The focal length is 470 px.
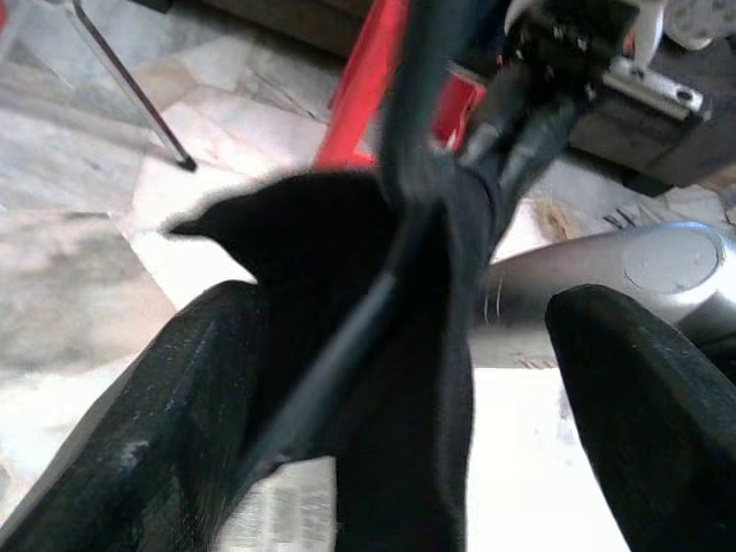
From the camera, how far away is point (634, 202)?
1.39 m

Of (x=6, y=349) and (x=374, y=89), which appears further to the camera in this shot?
(x=374, y=89)

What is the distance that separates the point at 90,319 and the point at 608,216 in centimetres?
128.5

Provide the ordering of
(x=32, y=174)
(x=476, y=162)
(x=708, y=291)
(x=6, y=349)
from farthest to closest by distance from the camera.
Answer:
(x=32, y=174), (x=6, y=349), (x=708, y=291), (x=476, y=162)

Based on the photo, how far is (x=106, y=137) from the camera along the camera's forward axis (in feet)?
2.94

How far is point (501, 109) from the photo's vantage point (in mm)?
183

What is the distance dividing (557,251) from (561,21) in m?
0.18

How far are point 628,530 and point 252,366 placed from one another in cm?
7.0

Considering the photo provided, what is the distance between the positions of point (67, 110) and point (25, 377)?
528 mm

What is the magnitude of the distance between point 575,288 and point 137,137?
1.00 m

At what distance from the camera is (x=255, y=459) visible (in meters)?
0.09

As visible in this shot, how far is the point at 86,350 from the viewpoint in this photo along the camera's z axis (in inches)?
27.79

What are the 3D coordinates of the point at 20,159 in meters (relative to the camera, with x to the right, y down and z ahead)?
(-0.623, -0.205, 0.819)

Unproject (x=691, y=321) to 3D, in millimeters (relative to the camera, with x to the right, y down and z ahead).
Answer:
(183, 27, 262)

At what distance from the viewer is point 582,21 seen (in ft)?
0.57

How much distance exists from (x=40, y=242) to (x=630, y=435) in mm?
909

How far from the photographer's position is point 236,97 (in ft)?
3.45

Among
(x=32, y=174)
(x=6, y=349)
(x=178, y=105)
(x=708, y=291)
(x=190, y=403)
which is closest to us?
(x=190, y=403)

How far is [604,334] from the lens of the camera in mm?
81

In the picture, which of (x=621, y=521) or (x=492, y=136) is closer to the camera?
(x=621, y=521)

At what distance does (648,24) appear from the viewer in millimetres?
179

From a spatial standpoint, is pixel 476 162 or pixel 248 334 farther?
pixel 476 162

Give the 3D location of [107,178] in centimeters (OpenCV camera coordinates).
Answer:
(-48.8, -17.7, 85.6)
